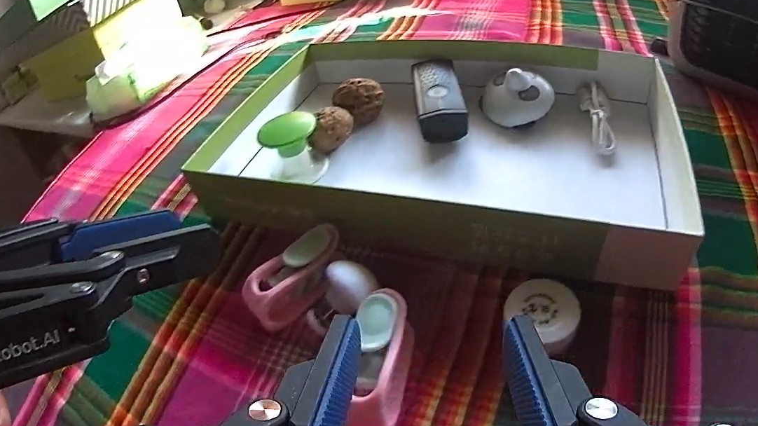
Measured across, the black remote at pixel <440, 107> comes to 1.0 inches.
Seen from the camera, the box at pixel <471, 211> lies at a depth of 6.2 inches.
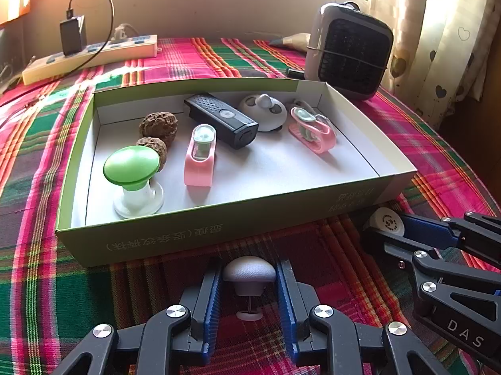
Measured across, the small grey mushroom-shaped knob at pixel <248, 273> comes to 0.8 inches.
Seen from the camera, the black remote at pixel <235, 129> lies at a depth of 6.9 inches.
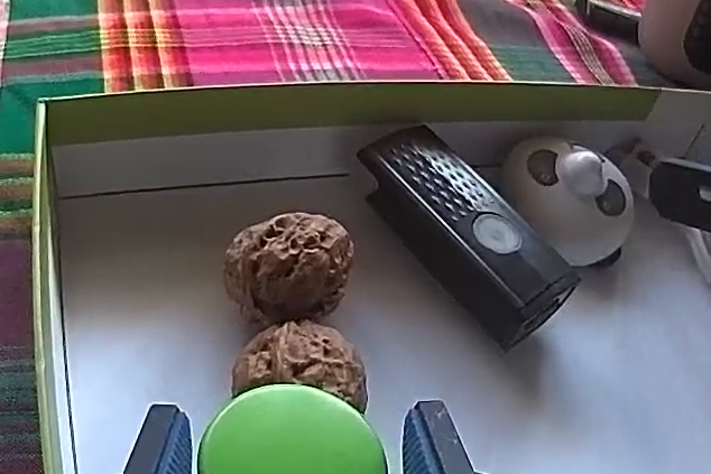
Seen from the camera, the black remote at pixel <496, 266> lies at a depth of 6.5 inches.
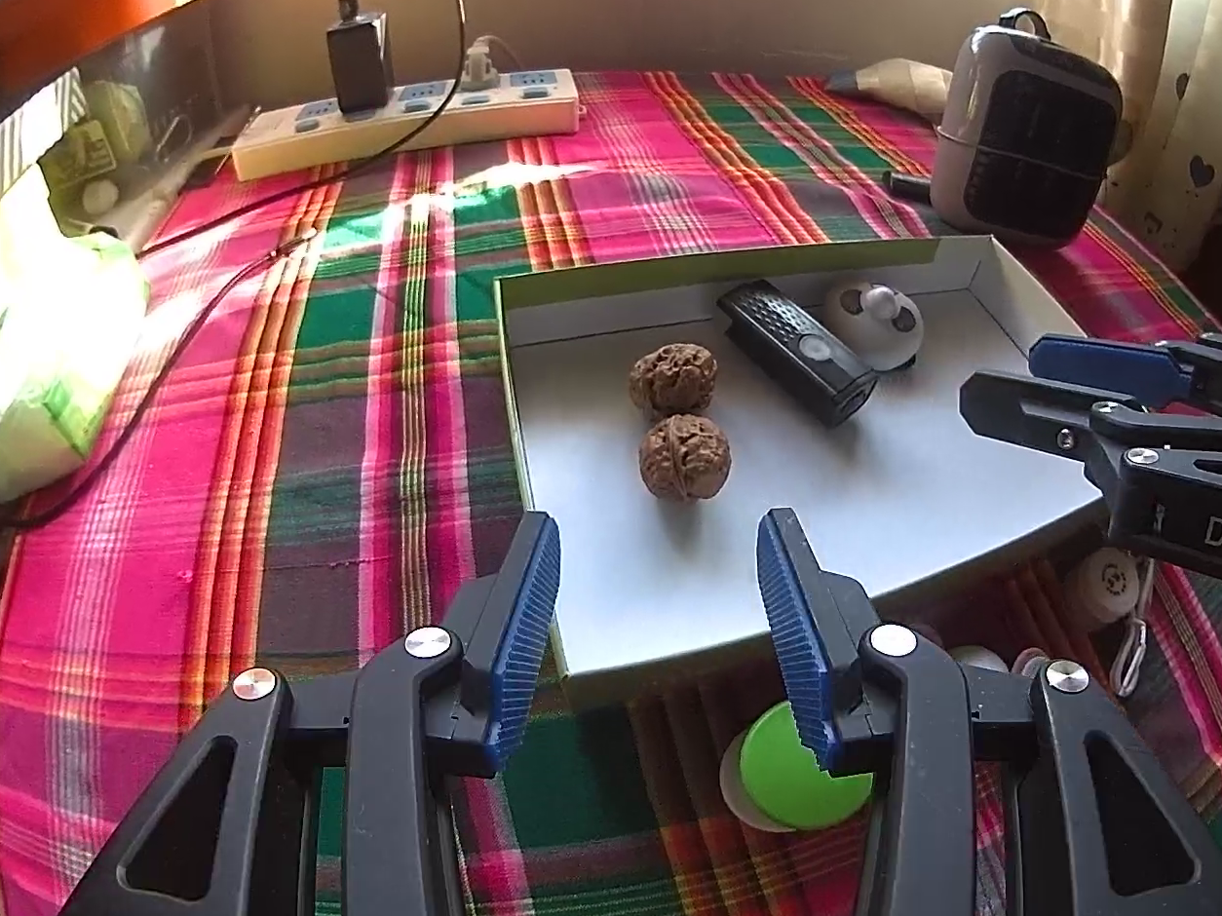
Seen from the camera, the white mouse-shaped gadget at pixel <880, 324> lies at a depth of 9.3 inches.
